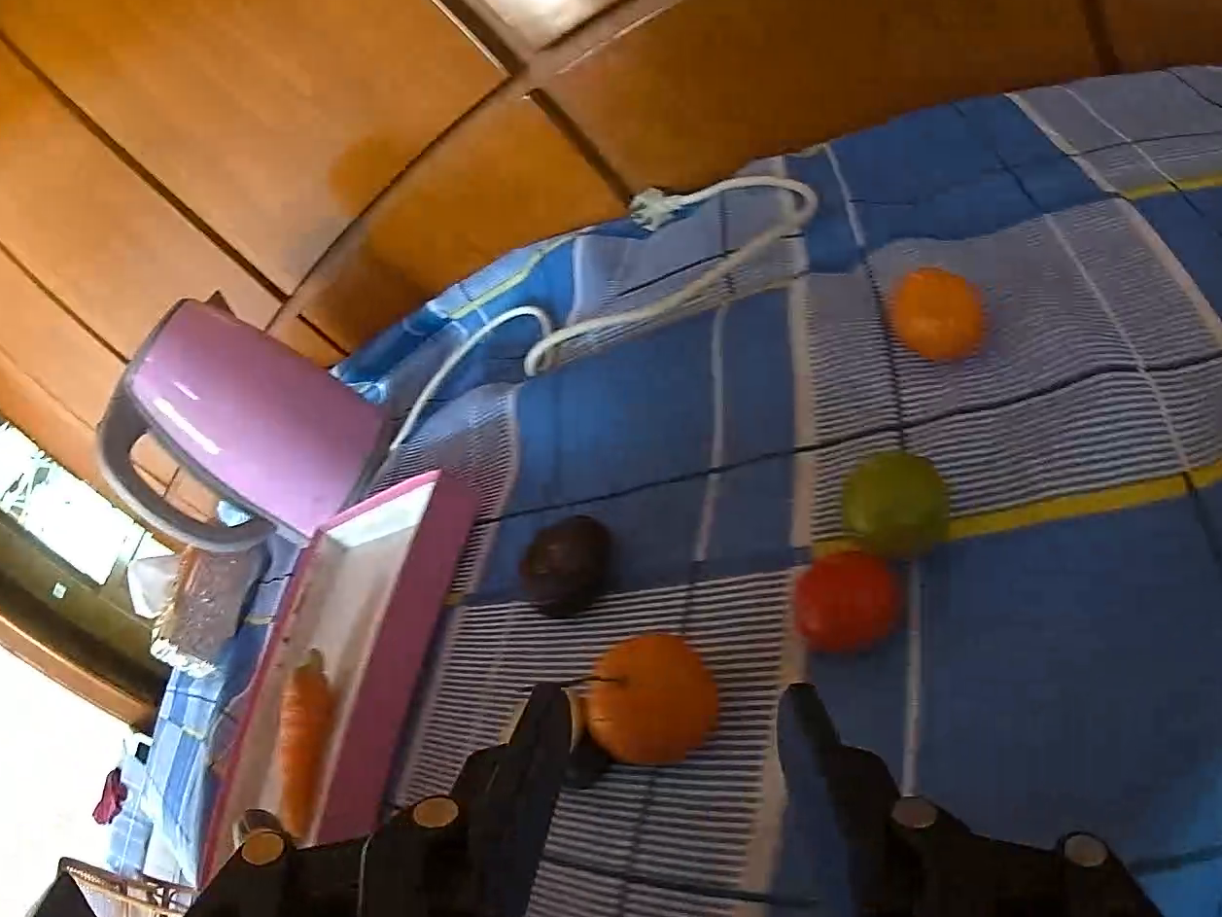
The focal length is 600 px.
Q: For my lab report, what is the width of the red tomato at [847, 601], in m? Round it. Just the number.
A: 0.03
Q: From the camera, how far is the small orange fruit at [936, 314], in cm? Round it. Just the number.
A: 18
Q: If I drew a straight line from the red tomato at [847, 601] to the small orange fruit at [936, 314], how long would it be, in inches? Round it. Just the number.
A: 4
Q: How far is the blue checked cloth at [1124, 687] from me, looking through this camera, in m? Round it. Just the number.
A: 0.11
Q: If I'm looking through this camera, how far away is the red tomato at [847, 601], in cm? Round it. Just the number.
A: 15
